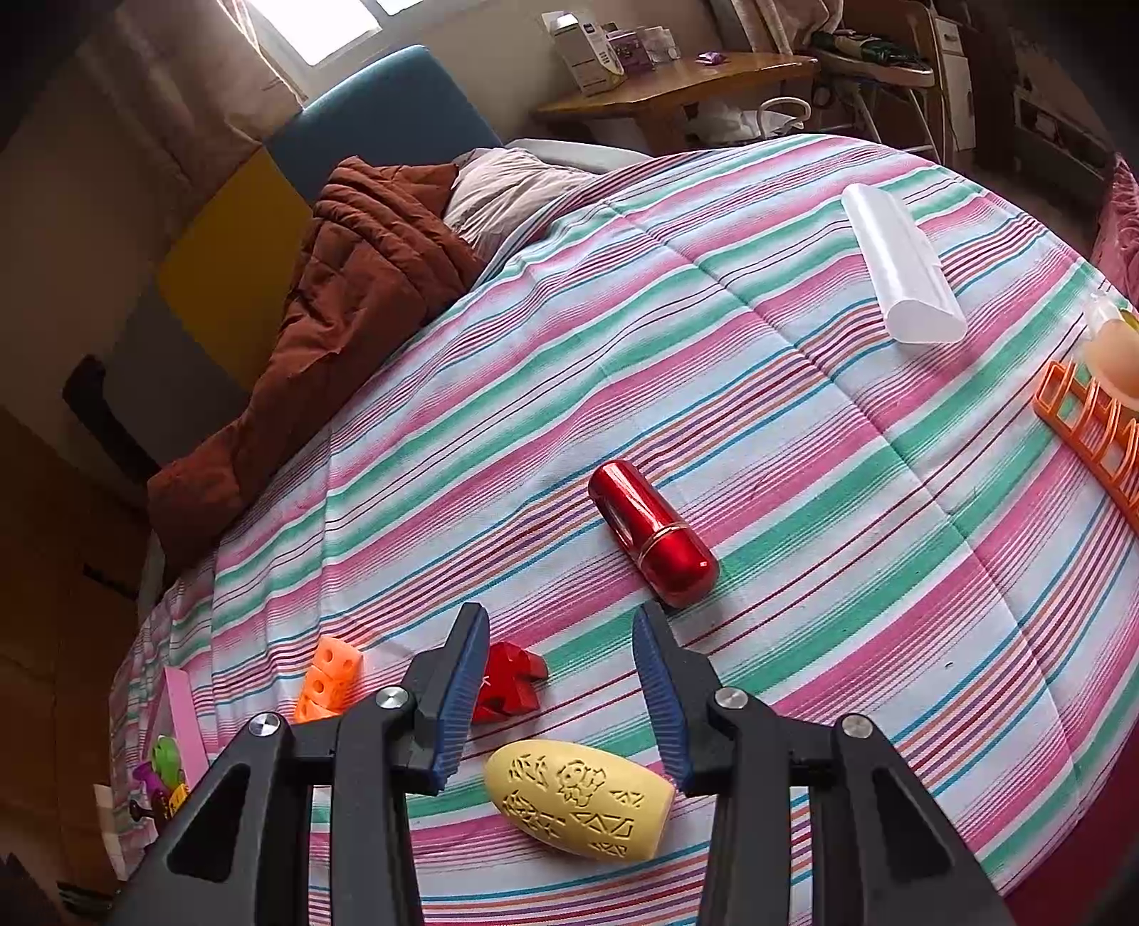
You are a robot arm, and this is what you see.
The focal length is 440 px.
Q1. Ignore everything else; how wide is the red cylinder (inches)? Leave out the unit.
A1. 1.0

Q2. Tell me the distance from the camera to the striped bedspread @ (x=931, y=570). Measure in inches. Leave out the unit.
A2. 4.9

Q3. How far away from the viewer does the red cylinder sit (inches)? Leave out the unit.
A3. 6.2

